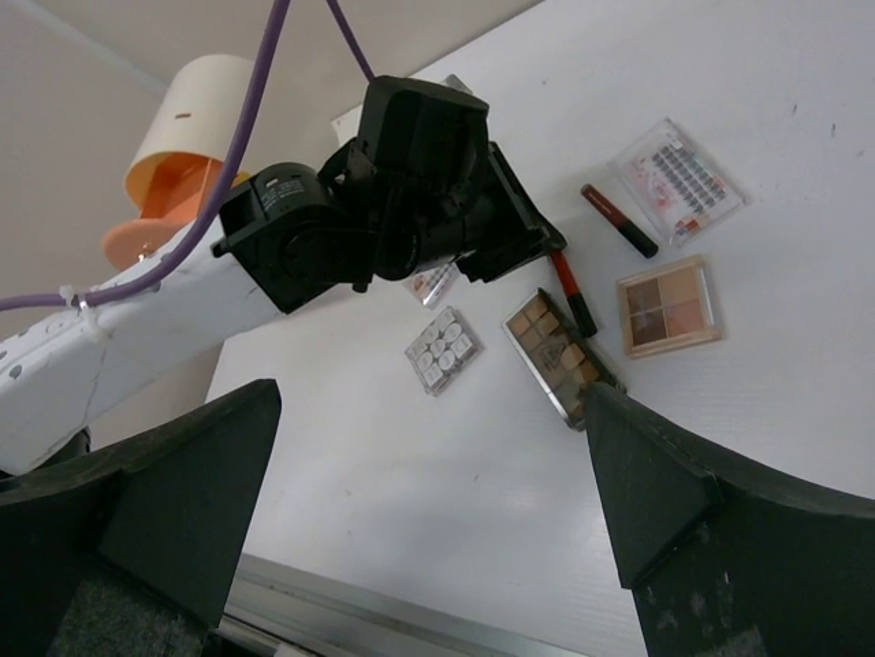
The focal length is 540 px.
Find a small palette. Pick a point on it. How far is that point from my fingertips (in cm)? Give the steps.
Where the fingertips would meet: at (428, 393), depth: about 14.9 cm
Small palette: at (666, 311), depth: about 40.5 cm
Ahead = object depth - fingertip depth = 40.5 - 14.9 = 25.6 cm
Right of the fingertips: about 17.0 cm
Down from the fingertips: about -2.9 cm
Straight-line distance = sqrt(ahead^2 + right^2 + down^2) = sqrt(25.6^2 + 17.0^2 + (-2.9)^2) = 30.9 cm
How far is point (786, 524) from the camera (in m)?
0.060
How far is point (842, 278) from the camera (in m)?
0.339
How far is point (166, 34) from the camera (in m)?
0.820
